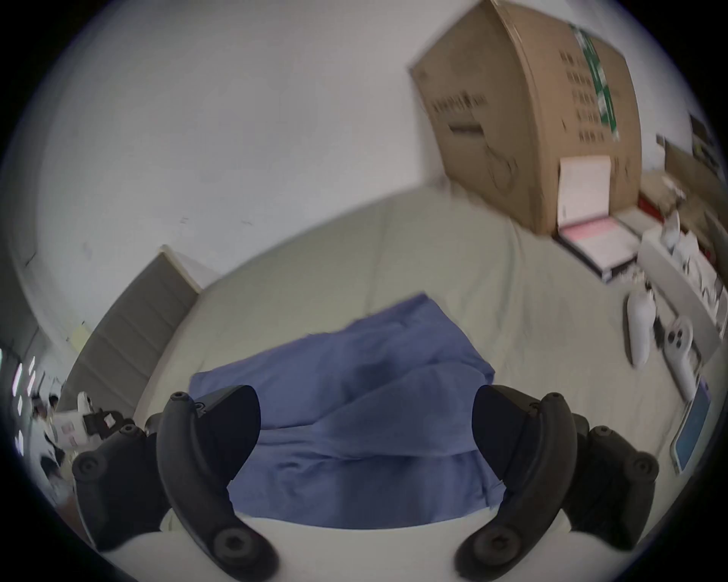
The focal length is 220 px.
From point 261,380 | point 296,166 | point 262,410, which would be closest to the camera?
point 262,410

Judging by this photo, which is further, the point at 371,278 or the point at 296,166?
the point at 296,166

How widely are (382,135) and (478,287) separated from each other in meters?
0.732

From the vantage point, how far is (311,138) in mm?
706

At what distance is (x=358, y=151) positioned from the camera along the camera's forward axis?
0.756m

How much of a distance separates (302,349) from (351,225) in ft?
1.647

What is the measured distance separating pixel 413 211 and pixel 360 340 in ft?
1.555

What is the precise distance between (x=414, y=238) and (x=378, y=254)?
0.099 metres

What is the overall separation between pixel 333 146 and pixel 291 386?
845mm

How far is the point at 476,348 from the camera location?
264mm

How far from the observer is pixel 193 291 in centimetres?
104.0

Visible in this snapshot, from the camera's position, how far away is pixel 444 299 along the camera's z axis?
0.346 metres

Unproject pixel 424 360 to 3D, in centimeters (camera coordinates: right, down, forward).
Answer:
(8.2, 9.3, 27.4)

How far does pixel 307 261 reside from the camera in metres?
0.665

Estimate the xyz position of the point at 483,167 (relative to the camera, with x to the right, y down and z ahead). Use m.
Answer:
(0.338, -0.350, 0.483)

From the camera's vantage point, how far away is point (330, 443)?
0.775 feet

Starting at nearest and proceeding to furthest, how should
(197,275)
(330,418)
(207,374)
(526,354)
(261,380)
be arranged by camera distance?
1. (526,354)
2. (330,418)
3. (261,380)
4. (207,374)
5. (197,275)

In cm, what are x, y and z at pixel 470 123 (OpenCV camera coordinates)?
(29.0, -45.6, 41.9)

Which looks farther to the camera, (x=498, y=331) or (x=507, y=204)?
(x=507, y=204)

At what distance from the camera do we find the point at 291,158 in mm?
748

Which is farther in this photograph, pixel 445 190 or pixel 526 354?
pixel 445 190

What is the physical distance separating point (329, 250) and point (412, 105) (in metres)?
0.676

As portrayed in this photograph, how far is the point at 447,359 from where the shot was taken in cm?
26.3
